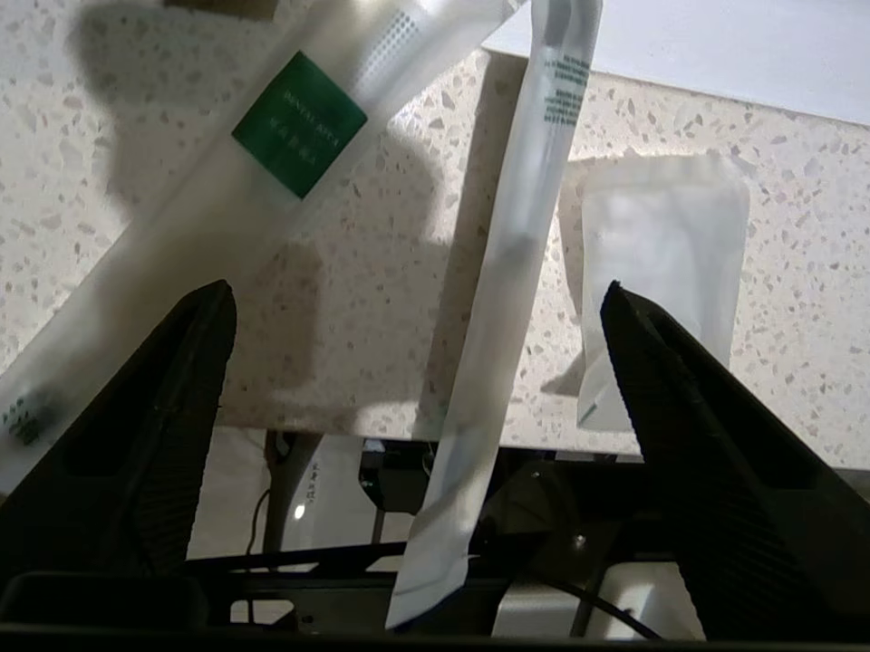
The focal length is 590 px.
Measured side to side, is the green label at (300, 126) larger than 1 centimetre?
Yes.
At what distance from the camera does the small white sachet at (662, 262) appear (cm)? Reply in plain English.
It's roughly 17.5 centimetres from the lens.
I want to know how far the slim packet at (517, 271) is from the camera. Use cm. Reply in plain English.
The depth is 16.9 centimetres.
